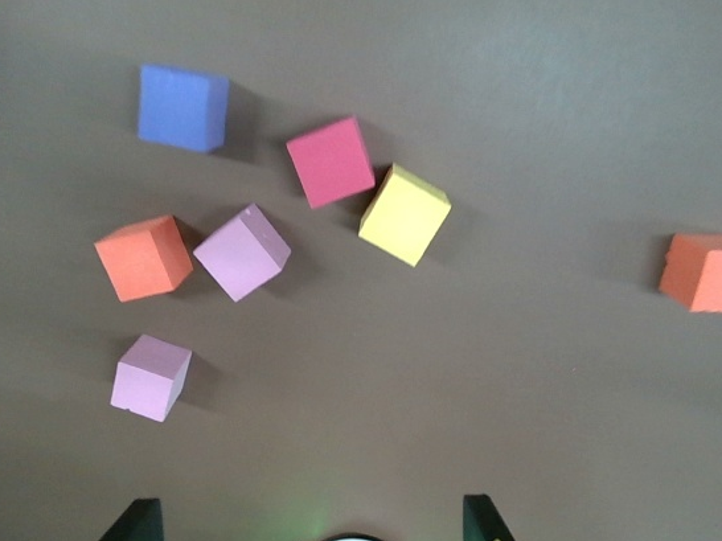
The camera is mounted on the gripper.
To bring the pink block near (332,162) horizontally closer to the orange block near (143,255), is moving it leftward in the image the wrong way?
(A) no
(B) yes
A
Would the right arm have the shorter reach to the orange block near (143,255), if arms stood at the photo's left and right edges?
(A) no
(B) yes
A
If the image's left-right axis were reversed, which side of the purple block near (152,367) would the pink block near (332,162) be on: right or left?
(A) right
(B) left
B
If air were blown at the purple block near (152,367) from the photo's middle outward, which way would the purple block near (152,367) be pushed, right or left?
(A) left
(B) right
A
